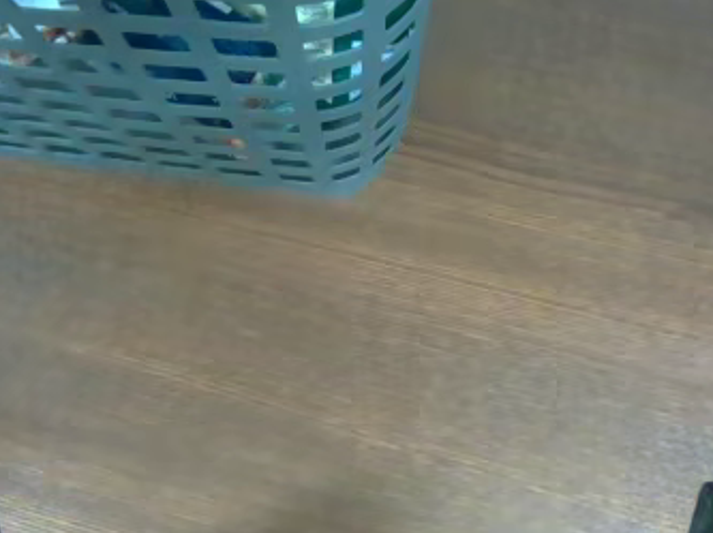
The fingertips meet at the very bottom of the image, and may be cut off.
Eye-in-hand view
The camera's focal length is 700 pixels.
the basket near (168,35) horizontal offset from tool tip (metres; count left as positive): +0.072
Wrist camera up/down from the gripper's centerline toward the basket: up
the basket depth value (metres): 0.277
